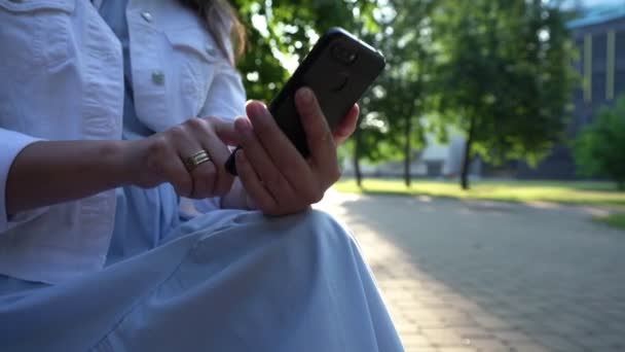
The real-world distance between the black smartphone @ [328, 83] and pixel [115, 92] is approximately 22.6 centimetres.
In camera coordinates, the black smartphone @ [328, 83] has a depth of 68.3 centimetres.
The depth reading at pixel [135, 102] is 86.4 centimetres.
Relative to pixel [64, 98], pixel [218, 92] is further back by 19.4 centimetres.
